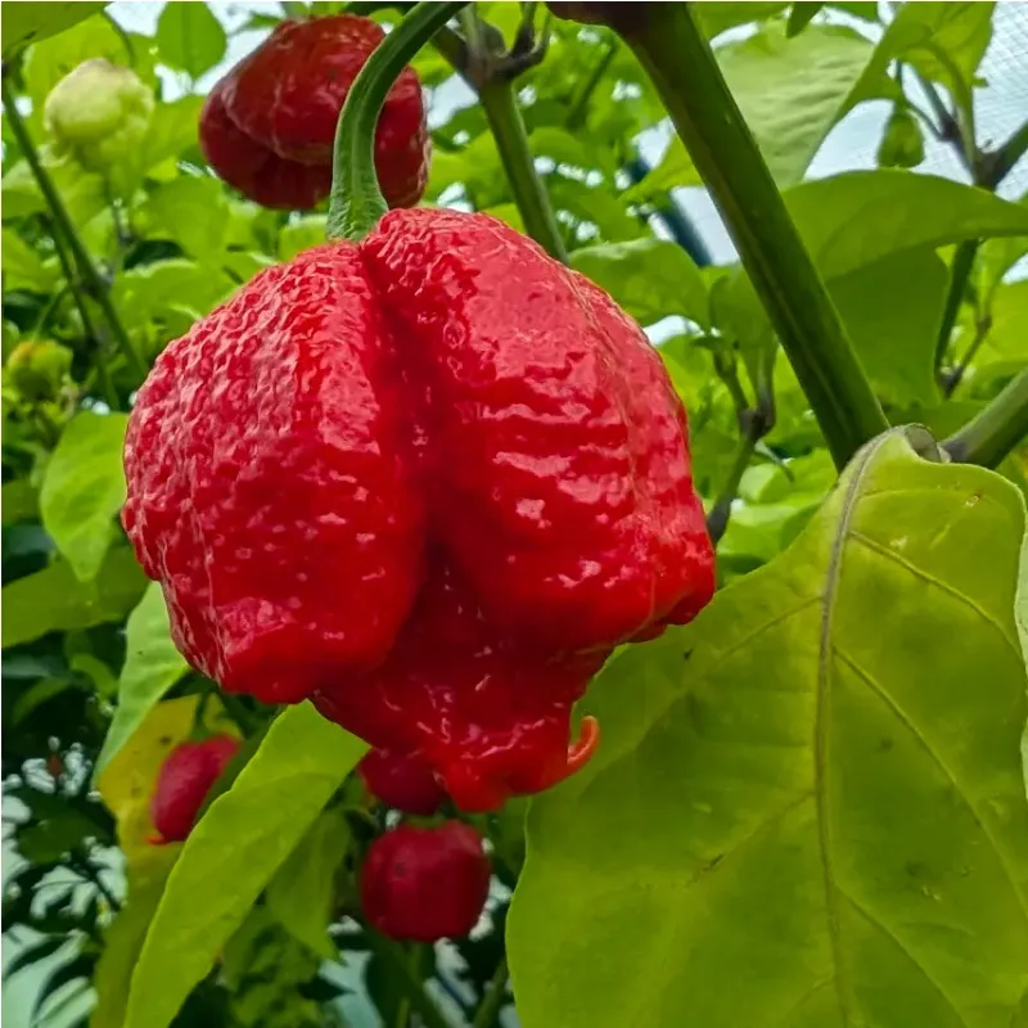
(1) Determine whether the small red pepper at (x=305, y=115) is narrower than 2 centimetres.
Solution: no
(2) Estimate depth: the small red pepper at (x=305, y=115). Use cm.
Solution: Around 31.4 centimetres.
